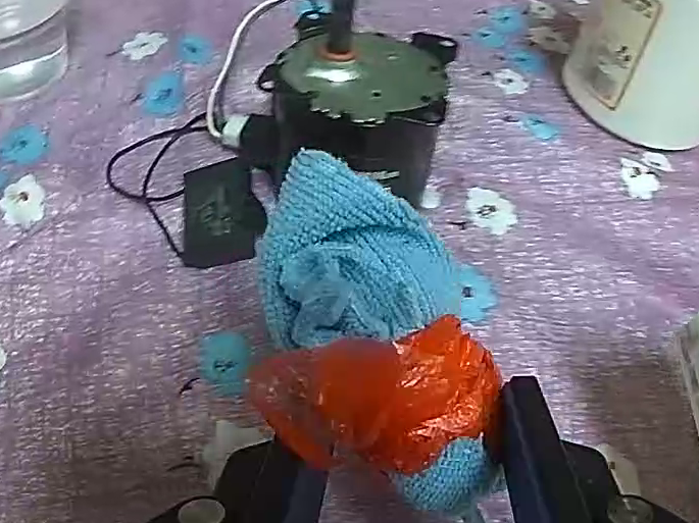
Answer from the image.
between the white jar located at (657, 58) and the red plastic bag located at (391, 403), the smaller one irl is the red plastic bag.
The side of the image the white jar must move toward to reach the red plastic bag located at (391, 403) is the left.
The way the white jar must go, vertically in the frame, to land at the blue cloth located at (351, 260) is down.
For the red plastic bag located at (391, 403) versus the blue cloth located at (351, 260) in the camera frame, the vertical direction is down.
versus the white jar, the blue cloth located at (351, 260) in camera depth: closer
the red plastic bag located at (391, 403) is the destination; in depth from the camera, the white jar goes closer
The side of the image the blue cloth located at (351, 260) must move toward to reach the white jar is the right.
